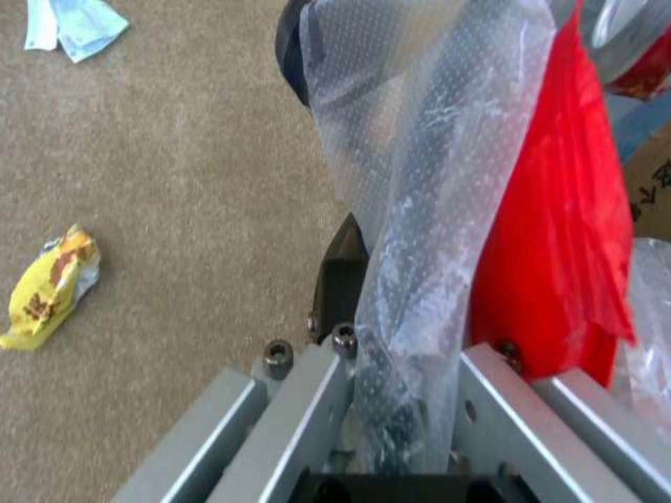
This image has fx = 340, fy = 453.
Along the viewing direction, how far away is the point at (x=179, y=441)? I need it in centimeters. 6.7cm
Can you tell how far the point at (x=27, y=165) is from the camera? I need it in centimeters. 39.1cm
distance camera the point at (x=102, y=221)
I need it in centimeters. 38.4cm
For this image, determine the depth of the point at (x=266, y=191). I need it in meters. 0.431m
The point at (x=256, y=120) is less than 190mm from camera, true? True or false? False
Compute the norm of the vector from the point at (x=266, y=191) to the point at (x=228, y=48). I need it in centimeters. 19.3cm
